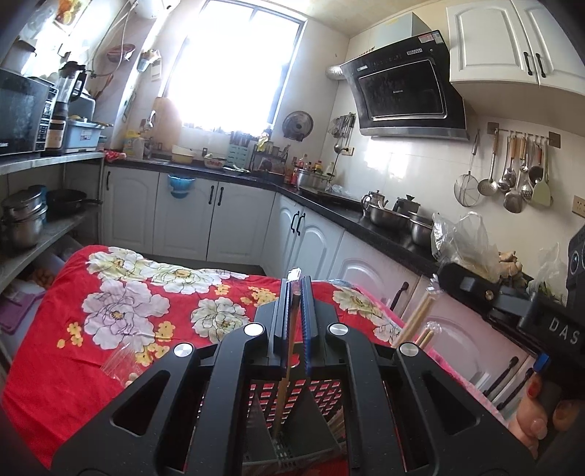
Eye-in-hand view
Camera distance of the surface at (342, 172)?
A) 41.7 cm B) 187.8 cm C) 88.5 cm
B) 187.8 cm
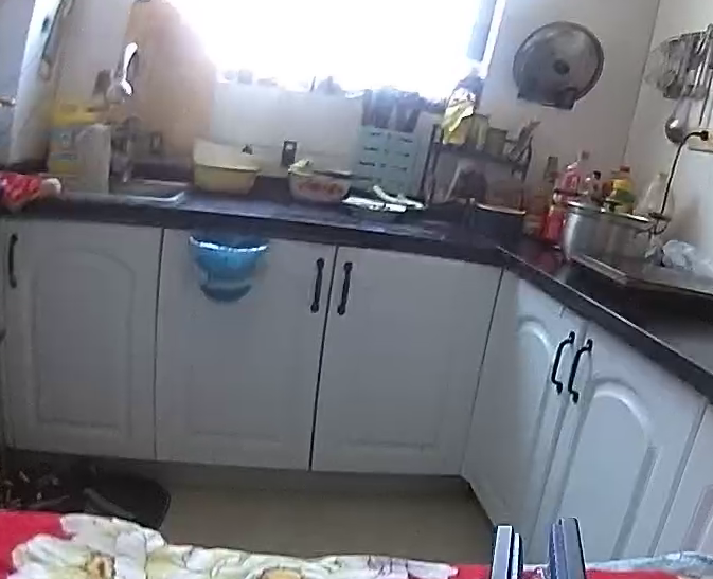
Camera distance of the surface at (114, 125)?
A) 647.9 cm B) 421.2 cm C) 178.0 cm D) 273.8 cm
C) 178.0 cm
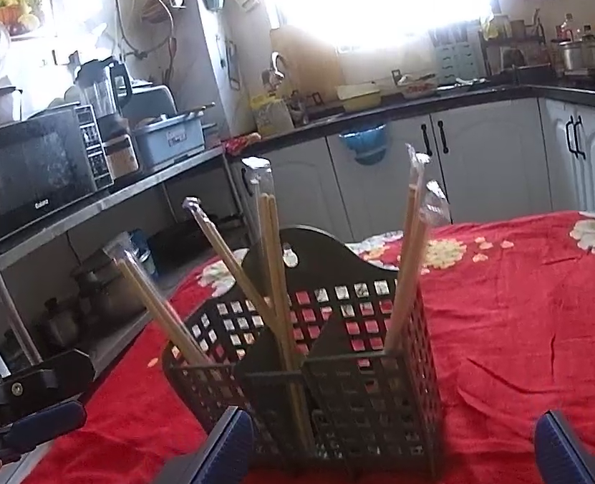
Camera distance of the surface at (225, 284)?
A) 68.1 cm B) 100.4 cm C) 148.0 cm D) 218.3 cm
A) 68.1 cm
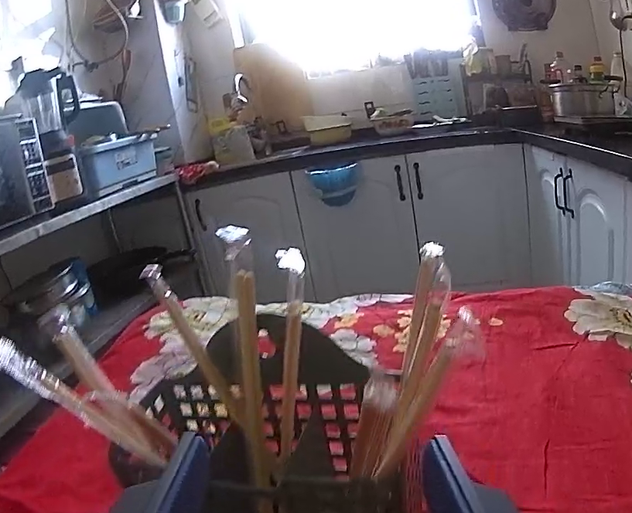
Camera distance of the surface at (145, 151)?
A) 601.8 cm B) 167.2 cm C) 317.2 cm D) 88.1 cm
B) 167.2 cm
